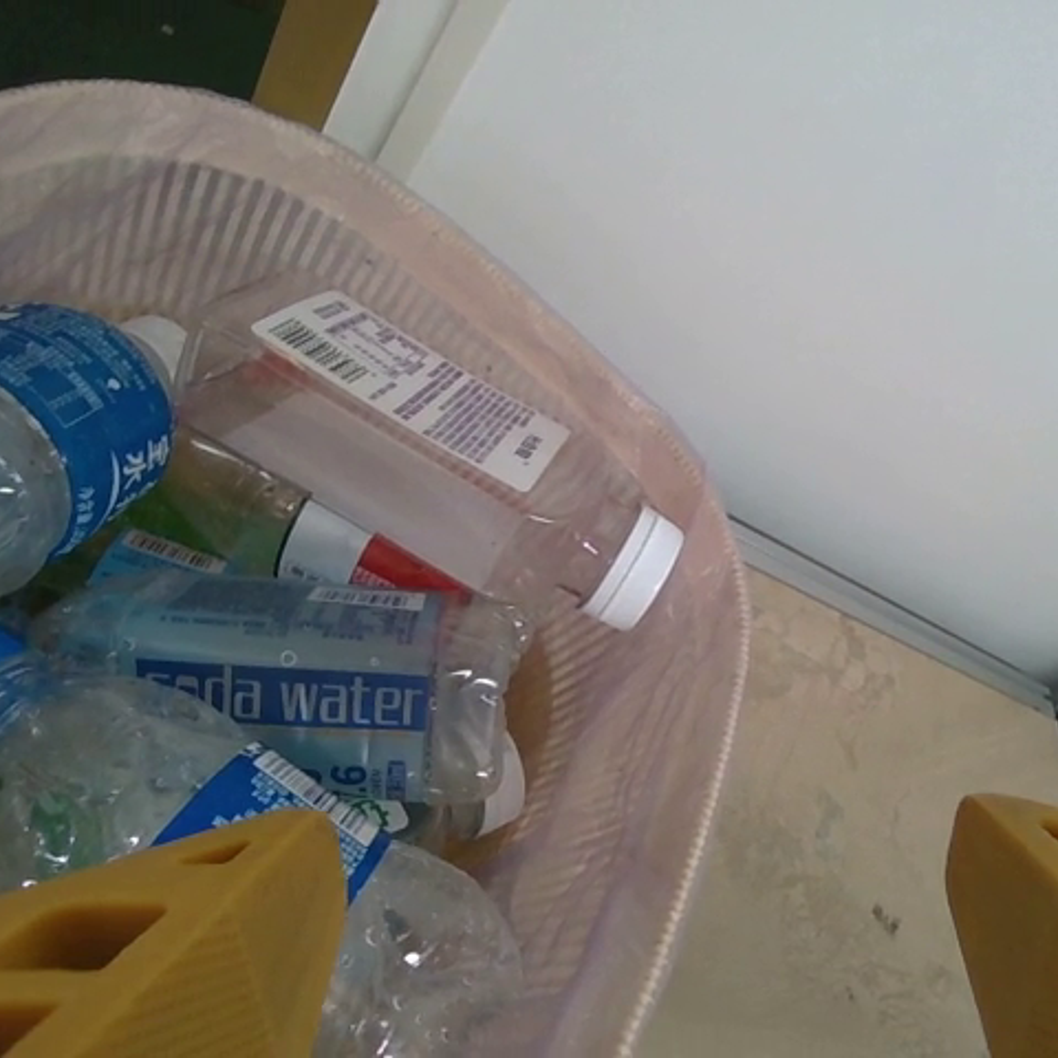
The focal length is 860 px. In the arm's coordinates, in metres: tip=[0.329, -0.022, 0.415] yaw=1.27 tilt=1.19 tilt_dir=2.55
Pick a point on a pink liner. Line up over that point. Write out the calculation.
Pink liner: at (695, 664)
Going straight down, the gripper lands: below the image
Error right in the image ≈ 0.100 m
Error up in the image ≈ 0.098 m
Image right, in the arm's axes = (cos(yaw), sin(yaw)) = (cos(1.27), sin(1.27)) = (0.296, 0.955)
Image up, in the arm's axes = (-sin(yaw), cos(yaw)) = (-0.955, 0.296)
Move = error right * image right + error up * image up = 0.100 * (0.296, 0.955) + 0.098 * (-0.955, 0.296) = (-0.064, 0.125) m
New position = tip + move = (0.329, -0.022) + (-0.064, 0.125) = (0.265, 0.103) m
Length of the move = sqrt((-0.064)^2 + 0.125^2) = 0.140 m
Lined up to begin with (within 0.02 m)? 0.140 >= 0.02, so no
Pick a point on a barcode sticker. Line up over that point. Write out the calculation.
Barcode sticker: at (433, 433)
Going straight down, the gripper lands: below the image
Error right in the image ≈ 0.005 m
Error up in the image ≈ 0.146 m
Image right, in the arm's axes = (cos(yaw), sin(yaw)) = (cos(1.27), sin(1.27)) = (0.296, 0.955)
Image up, in the arm's axes = (-sin(yaw), cos(yaw)) = (-0.955, 0.296)
Move = error right * image right + error up * image up = 0.005 * (0.296, 0.955) + 0.146 * (-0.955, 0.296) = (-0.138, 0.048) m
New position = tip + move = (0.329, -0.022) + (-0.138, 0.048) = (0.191, 0.026) m
Length of the move = sqrt((-0.138)^2 + 0.048^2) = 0.146 m
Lined up to begin with (within 0.02 m)? 0.146 >= 0.02, so no
